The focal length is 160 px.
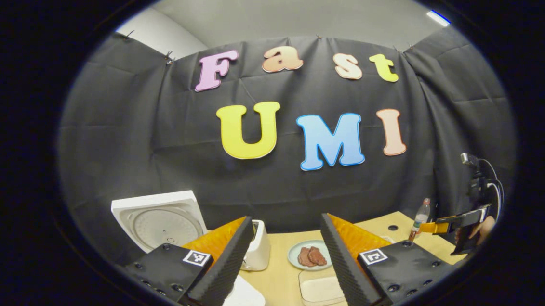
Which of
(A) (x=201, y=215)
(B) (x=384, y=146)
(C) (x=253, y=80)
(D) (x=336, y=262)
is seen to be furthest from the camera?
(C) (x=253, y=80)

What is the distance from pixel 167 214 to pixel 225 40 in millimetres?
2817

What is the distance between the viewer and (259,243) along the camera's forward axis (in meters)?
0.48

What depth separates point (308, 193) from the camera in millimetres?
810

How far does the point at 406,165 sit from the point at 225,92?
1.22m

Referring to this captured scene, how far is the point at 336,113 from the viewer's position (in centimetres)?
76.9

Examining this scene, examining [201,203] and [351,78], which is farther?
[201,203]

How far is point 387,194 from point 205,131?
1.17 meters

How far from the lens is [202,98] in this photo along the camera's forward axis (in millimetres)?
849

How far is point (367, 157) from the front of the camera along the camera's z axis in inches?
29.12

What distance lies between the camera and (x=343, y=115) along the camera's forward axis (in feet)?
2.48

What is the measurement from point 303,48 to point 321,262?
1335 millimetres

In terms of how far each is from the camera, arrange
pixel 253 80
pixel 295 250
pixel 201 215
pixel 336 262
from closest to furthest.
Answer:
pixel 336 262
pixel 201 215
pixel 295 250
pixel 253 80

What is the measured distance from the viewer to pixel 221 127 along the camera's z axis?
83.4cm

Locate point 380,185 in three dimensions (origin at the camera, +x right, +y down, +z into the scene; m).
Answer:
(0.623, 0.223, 0.717)

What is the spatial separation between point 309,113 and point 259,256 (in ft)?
2.64

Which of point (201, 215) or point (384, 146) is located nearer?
point (201, 215)

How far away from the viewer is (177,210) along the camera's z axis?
318mm

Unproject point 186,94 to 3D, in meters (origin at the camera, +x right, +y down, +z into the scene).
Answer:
(-0.594, -0.447, 0.856)

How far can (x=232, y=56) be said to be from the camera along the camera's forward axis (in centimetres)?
84.3

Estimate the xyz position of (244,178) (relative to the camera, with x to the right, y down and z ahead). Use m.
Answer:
(-0.156, 0.159, 0.834)

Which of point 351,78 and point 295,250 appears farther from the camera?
point 351,78

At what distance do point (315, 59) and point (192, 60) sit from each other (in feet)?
2.96
